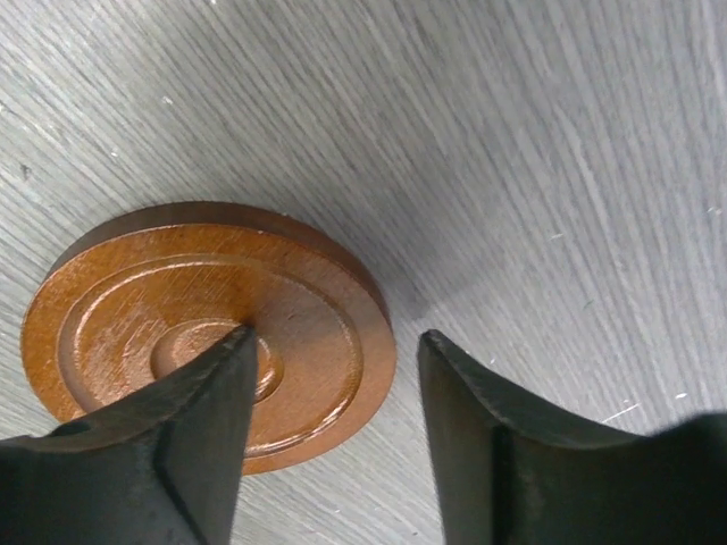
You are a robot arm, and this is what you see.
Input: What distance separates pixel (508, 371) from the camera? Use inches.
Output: Close to 7.2 in.
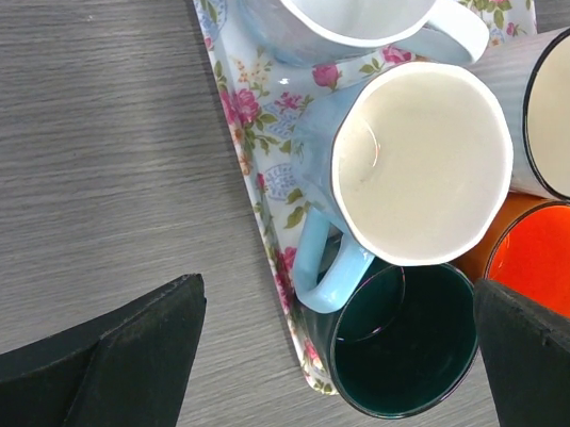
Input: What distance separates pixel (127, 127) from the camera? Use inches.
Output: Close to 10.4 in.
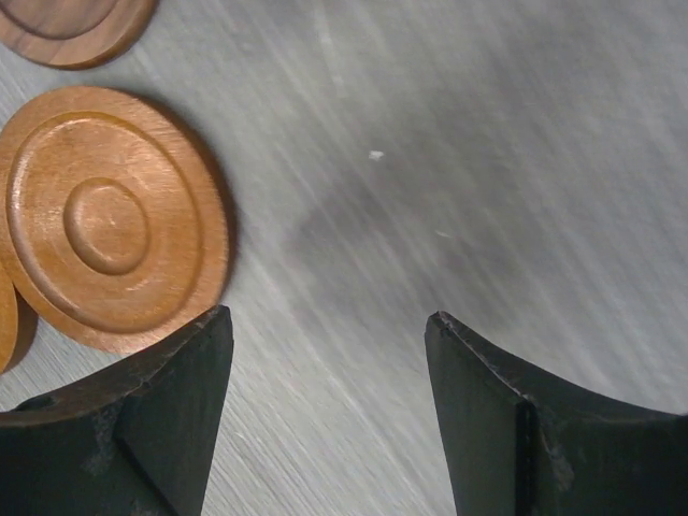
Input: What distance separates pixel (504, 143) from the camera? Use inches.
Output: Close to 6.1 in.
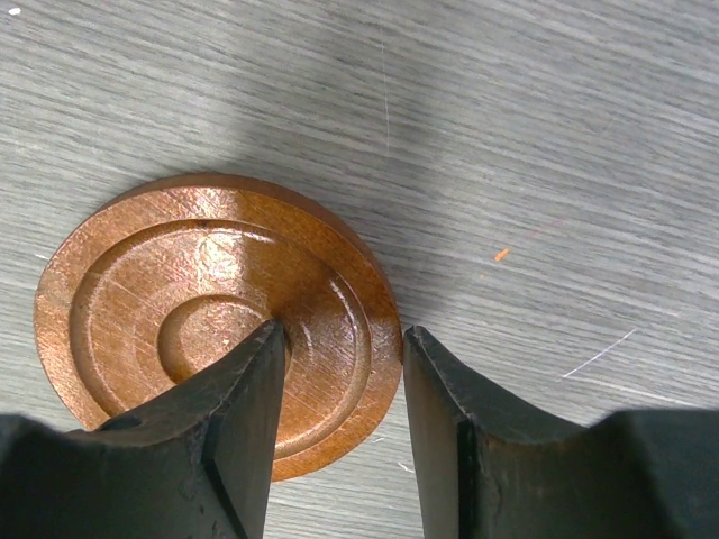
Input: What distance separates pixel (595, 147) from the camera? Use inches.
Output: Close to 5.2 in.
